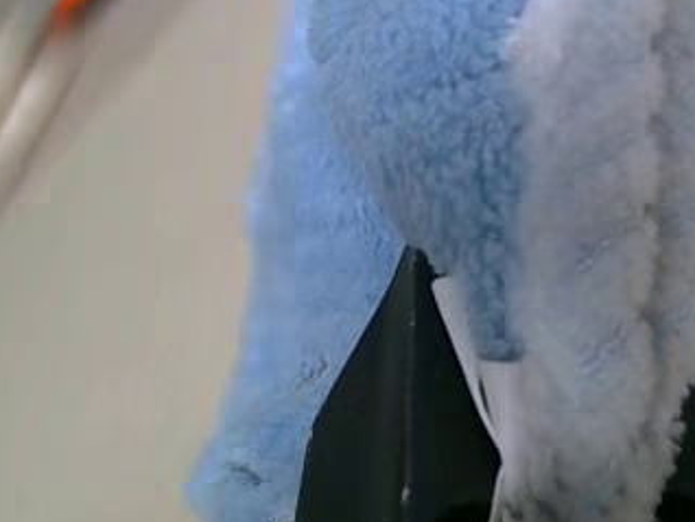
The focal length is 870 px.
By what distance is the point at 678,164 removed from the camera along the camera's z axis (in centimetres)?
5.8

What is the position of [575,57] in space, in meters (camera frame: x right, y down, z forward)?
(0.016, -0.014, 0.057)

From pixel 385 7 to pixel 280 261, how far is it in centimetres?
6.0

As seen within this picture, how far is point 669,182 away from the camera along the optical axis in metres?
0.058

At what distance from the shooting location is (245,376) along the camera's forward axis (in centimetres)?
12.5

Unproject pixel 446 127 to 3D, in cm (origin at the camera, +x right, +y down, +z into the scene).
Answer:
(0.7, -0.9, 6.1)

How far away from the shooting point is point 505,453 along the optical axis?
60 millimetres

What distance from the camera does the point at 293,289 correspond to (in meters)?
0.120

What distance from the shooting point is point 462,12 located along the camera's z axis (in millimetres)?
61

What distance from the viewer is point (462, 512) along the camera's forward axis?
5.8 centimetres

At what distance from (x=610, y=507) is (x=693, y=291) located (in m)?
0.016

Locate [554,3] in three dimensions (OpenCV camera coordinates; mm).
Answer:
(14, -18, 57)

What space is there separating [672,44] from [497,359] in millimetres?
25

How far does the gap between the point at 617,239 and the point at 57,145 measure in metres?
0.515

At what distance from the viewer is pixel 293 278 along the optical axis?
4.72 inches

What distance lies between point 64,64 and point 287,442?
1.749 feet

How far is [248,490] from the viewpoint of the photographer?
11.5cm
